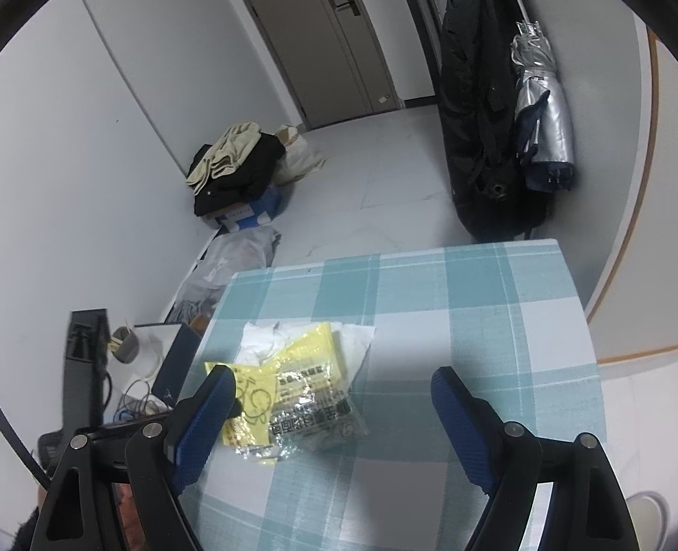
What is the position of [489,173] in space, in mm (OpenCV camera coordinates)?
(217, -149, 358)

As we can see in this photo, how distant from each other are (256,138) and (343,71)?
1.322 meters

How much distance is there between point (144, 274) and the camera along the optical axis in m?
0.987

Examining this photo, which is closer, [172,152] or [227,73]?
[172,152]

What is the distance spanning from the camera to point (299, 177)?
5.365ft

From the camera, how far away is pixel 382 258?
0.338 m

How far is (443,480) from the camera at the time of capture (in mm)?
165

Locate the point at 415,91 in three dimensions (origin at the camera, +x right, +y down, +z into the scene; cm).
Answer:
(62.0, -150.2, 195.0)

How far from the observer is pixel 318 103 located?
7.220ft

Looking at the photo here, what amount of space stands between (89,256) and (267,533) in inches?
42.01

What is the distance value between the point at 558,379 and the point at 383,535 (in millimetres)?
186

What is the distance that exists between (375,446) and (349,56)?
2480mm

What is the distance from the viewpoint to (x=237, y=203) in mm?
1194

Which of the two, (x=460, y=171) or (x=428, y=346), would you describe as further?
(x=460, y=171)

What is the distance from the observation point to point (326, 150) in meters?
1.847

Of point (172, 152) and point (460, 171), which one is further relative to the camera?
point (172, 152)

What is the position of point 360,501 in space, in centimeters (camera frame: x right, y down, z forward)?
(1.7, 17.5, 17.3)

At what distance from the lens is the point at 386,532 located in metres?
0.150

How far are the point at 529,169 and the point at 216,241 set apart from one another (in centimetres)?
121.2

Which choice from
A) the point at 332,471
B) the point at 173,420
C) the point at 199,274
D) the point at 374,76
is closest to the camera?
the point at 173,420

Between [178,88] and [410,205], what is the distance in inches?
52.43

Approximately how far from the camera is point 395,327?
0.273 meters

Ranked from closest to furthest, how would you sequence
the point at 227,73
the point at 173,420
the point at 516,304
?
the point at 173,420 → the point at 516,304 → the point at 227,73
